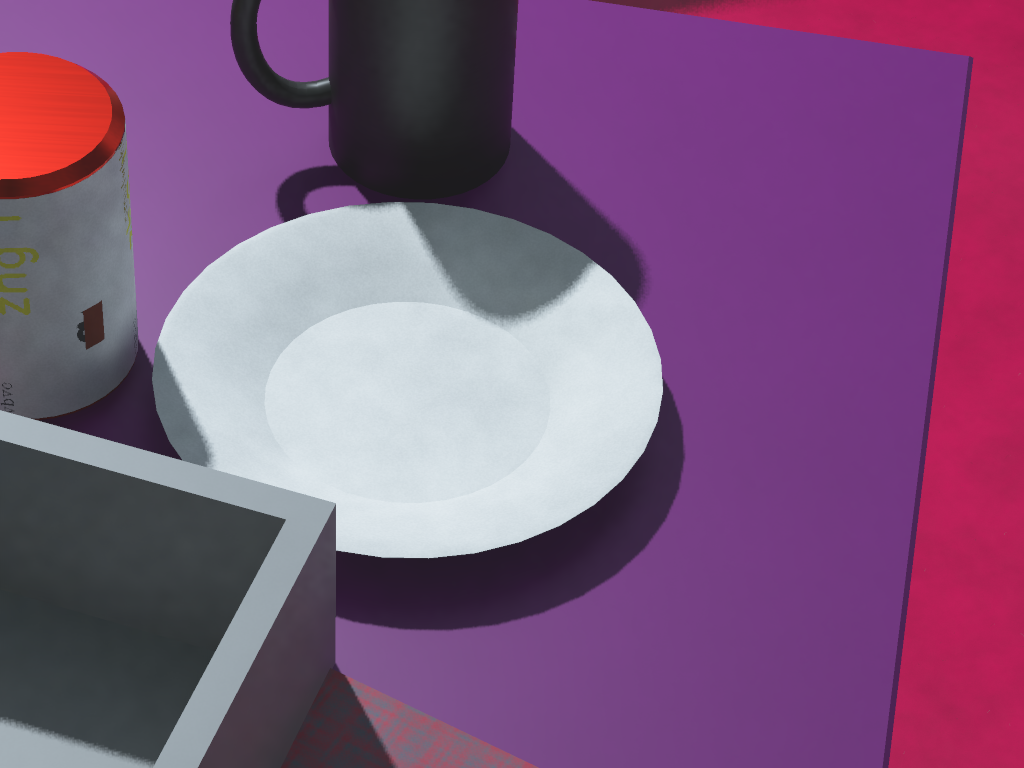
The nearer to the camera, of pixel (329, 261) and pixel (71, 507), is pixel (71, 507).
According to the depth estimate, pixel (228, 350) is 106.2cm from the camera.
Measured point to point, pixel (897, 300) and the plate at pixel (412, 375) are 18.5cm apart.
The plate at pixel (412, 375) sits 106.7cm from the camera.
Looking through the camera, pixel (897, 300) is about 111.2cm away.
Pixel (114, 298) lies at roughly 102.8cm from the camera.
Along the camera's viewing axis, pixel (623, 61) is 120.6cm out.
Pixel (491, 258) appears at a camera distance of 109.9cm.
